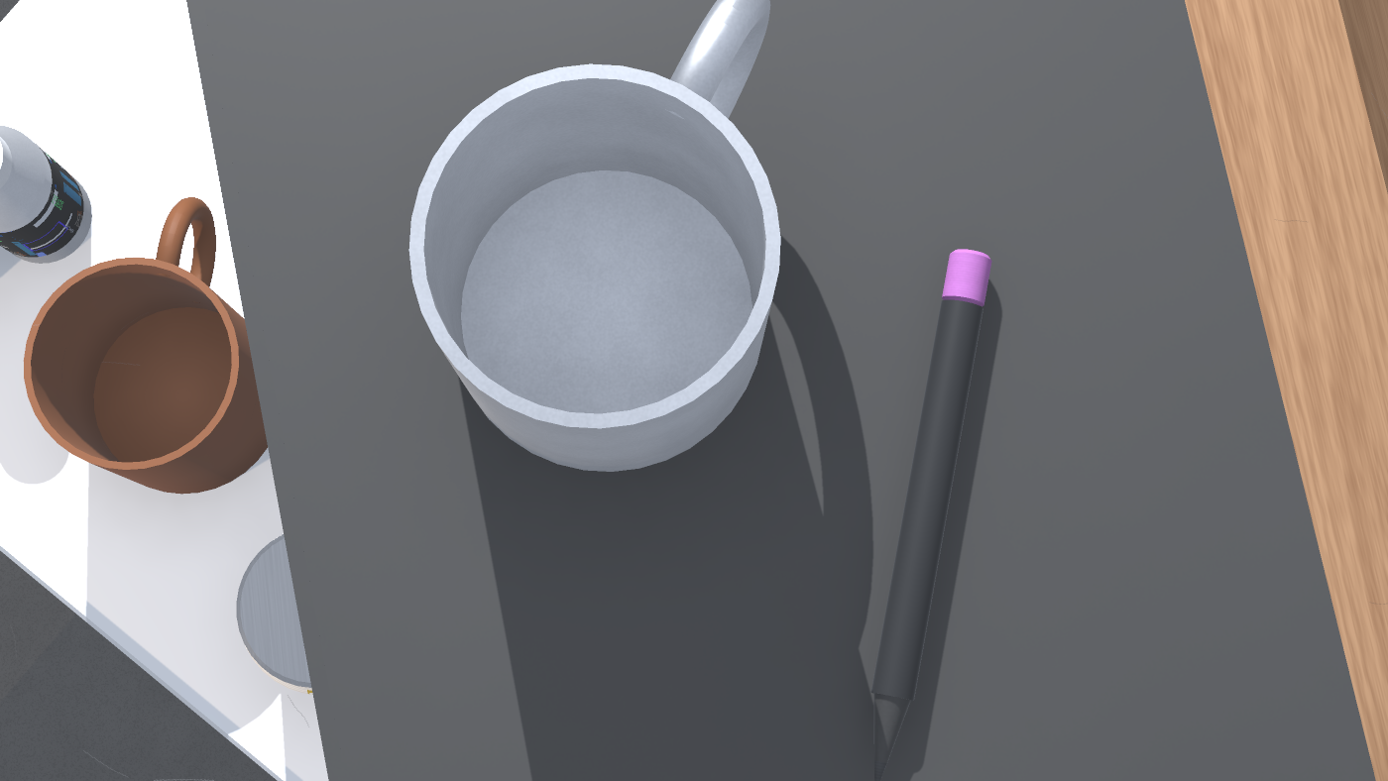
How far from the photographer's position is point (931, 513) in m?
0.53

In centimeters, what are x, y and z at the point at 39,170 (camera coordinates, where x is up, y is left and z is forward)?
(9.4, 28.0, 96.3)

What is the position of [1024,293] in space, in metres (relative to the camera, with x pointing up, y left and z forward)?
(0.023, -0.080, 0.547)

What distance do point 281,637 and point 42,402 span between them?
142 millimetres

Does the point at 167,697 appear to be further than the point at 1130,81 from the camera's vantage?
Yes

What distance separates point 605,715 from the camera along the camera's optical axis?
0.53 metres

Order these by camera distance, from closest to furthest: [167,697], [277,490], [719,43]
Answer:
[719,43] → [277,490] → [167,697]

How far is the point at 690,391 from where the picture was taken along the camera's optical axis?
1.500ft

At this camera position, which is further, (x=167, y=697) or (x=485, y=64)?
(x=167, y=697)

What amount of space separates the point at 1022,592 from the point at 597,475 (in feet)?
0.34

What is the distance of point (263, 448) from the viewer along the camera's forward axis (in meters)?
1.02

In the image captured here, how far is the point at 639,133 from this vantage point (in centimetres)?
50.7

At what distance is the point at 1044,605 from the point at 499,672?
0.13 m

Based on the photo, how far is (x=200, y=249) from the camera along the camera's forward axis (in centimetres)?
100.9

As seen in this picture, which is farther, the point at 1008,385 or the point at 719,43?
the point at 1008,385

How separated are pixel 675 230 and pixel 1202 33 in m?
0.25

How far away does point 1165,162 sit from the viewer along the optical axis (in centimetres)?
55.2

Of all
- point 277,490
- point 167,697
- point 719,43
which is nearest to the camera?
point 719,43

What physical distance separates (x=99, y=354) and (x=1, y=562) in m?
1.01

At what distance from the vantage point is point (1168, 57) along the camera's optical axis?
0.56m

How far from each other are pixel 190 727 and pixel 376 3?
148.5cm

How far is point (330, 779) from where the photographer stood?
0.53 meters

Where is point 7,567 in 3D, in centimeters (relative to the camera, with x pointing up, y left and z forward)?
(-15.4, 59.8, 196.2)
